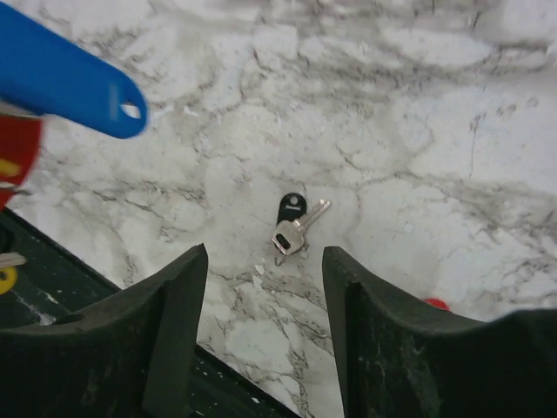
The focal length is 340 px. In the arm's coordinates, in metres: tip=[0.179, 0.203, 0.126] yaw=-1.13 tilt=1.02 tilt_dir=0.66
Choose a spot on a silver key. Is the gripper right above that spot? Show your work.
Silver key: at (289, 232)
Where the gripper would land: (320, 248)
Gap right in the image ~ -0.024 m
Gap up in the image ~ 0.012 m
Image right, in the arm's axes = (cos(yaw), sin(yaw)) = (cos(-1.13), sin(-1.13)) = (0.427, -0.904)
Image up, in the arm's axes = (-sin(yaw), cos(yaw)) = (0.904, 0.427)
Move = gap right * image right + gap up * image up = -0.024 * (0.427, -0.904) + 0.012 * (0.904, 0.427) = (0.001, 0.027) m
Goal = tip + move = (0.179, 0.203) + (0.001, 0.027) = (0.180, 0.230) m
Length of the move = sqrt(0.001**2 + 0.027**2) = 0.027 m
Lined up (within 0.02 m)? 0.027 >= 0.02, so no
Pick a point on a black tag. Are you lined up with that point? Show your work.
Black tag: at (292, 208)
Where the gripper would land: (320, 248)
Gap right in the image ~ -0.021 m
Gap up in the image ~ 0.031 m
Image right, in the arm's axes = (cos(yaw), sin(yaw)) = (cos(-1.13), sin(-1.13)) = (0.427, -0.904)
Image up, in the arm's axes = (-sin(yaw), cos(yaw)) = (0.904, 0.427)
Move = gap right * image right + gap up * image up = -0.021 * (0.427, -0.904) + 0.031 * (0.904, 0.427) = (0.019, 0.032) m
Goal = tip + move = (0.179, 0.203) + (0.019, 0.032) = (0.198, 0.235) m
Length of the move = sqrt(0.019**2 + 0.032**2) = 0.037 m
Lined up (within 0.02 m)? 0.037 >= 0.02, so no
